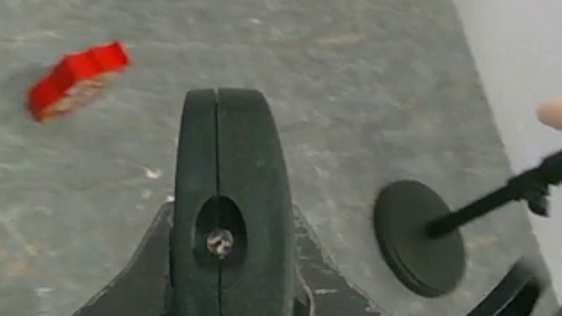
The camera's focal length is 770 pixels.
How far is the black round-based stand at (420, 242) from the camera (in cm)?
70.6
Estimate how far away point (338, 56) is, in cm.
79.2
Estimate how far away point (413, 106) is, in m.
0.840
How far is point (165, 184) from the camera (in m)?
0.578
